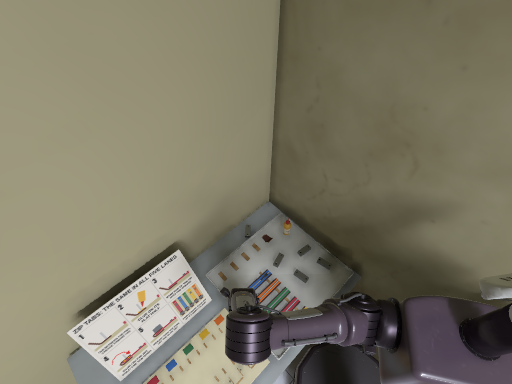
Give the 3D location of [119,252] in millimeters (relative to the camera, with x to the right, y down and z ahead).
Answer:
(-471, 209, 940)

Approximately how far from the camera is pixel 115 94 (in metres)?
0.63

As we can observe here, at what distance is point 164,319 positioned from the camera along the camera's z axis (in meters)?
1.06

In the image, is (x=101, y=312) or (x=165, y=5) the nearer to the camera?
(x=165, y=5)

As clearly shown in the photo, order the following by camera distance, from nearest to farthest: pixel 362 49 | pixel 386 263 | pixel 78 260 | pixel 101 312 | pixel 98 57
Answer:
1. pixel 98 57
2. pixel 362 49
3. pixel 78 260
4. pixel 101 312
5. pixel 386 263

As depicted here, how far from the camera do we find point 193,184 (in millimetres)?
1008

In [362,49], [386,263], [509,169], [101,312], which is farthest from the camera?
[386,263]

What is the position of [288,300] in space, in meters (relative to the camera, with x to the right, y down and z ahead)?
(0.139, 0.465, 1.167)

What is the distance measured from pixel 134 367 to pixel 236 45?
1173 mm

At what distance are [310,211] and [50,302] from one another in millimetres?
1043

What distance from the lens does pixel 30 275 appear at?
74.4 centimetres

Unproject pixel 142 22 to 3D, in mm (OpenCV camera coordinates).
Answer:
(-242, -361, 580)

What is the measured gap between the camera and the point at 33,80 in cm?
50.8

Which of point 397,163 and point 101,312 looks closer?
point 397,163

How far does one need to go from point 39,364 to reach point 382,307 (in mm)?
1187

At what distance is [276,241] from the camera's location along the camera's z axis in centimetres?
135.2

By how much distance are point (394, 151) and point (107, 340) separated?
44.26 inches

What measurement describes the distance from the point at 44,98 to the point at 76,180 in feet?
0.70

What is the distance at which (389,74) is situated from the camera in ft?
2.25

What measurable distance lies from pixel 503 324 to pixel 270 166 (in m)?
1.00

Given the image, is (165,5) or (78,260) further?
(78,260)

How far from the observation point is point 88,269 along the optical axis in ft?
2.90

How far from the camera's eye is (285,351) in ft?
3.42
